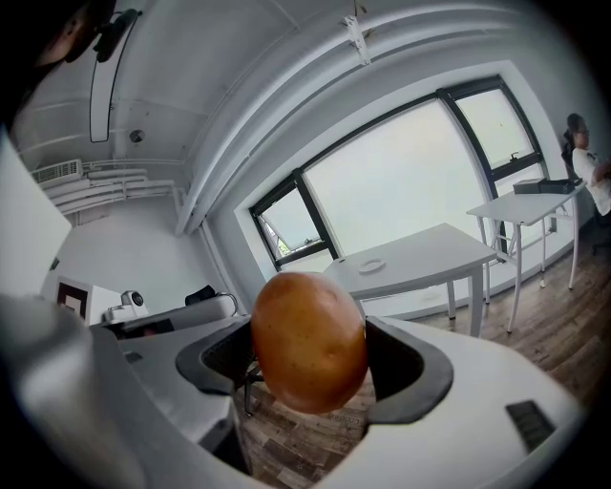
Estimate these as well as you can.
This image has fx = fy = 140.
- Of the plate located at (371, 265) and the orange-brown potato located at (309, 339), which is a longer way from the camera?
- the plate
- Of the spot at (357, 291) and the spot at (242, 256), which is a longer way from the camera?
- the spot at (242, 256)
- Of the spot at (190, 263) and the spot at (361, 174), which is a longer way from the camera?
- the spot at (190, 263)
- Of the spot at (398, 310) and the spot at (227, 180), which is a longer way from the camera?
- the spot at (227, 180)
